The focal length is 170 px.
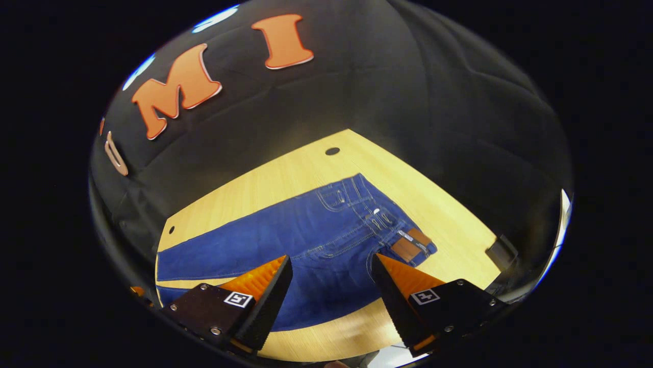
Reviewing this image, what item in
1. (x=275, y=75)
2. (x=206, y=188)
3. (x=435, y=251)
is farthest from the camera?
(x=206, y=188)

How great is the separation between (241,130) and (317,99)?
28.9cm

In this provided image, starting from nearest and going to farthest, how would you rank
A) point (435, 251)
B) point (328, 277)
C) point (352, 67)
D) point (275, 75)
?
point (435, 251), point (328, 277), point (275, 75), point (352, 67)

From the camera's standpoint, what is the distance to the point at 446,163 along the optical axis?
2.296ft

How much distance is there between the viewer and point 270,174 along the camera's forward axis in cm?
56.0

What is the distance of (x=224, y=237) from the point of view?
35.8 cm

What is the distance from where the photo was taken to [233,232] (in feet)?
1.19

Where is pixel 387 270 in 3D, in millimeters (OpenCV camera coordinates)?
(46, 71, 105)

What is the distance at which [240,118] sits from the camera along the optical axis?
432 mm

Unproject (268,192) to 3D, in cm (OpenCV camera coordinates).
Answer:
(-18.1, 1.4, 47.4)

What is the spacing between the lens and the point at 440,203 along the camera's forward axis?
292 millimetres

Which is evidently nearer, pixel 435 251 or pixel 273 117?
pixel 435 251

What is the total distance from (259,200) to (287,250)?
22.6 cm

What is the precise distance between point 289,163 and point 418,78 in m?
0.76

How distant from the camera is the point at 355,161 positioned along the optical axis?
49.6 centimetres

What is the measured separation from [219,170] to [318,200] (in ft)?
1.46

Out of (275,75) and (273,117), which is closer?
(275,75)

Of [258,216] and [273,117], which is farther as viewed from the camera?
[273,117]

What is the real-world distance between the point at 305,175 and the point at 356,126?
0.35 meters

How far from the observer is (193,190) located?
0.54 metres

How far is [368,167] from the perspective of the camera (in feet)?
1.49

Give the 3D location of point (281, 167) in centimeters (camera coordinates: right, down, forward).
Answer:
(-16.7, -8.7, 57.6)

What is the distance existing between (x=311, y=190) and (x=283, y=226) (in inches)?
5.19
